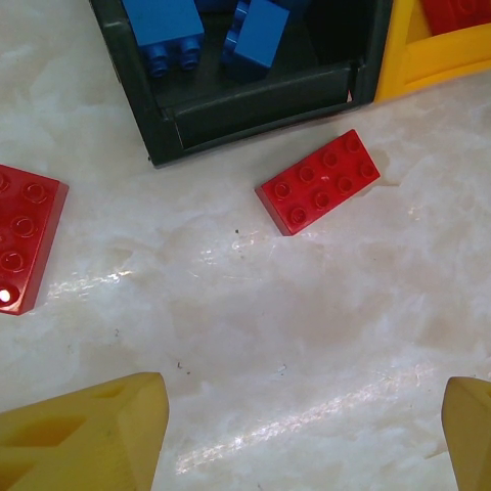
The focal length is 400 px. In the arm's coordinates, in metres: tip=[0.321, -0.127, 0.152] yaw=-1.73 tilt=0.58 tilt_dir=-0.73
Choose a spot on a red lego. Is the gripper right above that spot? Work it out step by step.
Red lego: pixel (299, 196)
Where the gripper would land: (221, 316)
Error right in the image ≈ 0.039 m
Error up in the image ≈ 0.066 m
Image right, in the arm's axes = (cos(yaw), sin(yaw)) = (cos(-1.73), sin(-1.73)) = (-0.159, -0.987)
Image up, in the arm's axes = (-sin(yaw), cos(yaw)) = (0.987, -0.159)
Move = error right × image right + error up × image up = 0.039 × (-0.159, -0.987) + 0.066 × (0.987, -0.159) = (0.059, -0.049) m
Target = tip + move = (0.321, -0.127) + (0.059, -0.049) = (0.380, -0.176) m
Length of the move = √(0.059² + (-0.049)²) = 0.077 m
Lined up (within 0.02 m)? 0.077 ≥ 0.02, so no
